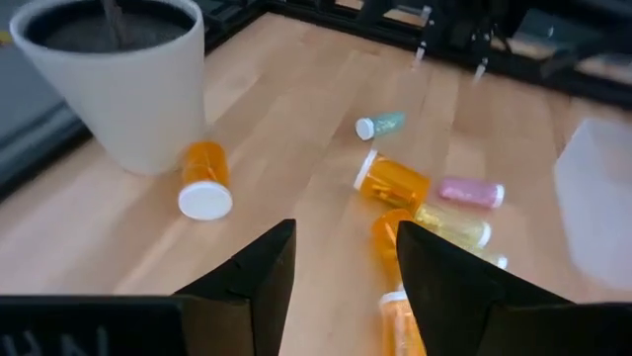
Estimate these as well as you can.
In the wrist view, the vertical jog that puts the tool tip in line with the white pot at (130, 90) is 4 cm up.
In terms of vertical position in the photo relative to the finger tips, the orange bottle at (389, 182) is further up.
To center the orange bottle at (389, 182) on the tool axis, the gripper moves 6 cm right and 5 cm down.
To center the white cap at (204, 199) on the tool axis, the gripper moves 11 cm left and 6 cm down.
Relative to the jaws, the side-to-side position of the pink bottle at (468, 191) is 15 cm right.
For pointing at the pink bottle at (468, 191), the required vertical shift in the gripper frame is down.
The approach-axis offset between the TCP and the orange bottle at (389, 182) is 20 cm.
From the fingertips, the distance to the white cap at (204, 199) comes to 21 cm.
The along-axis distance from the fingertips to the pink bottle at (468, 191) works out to 22 cm.
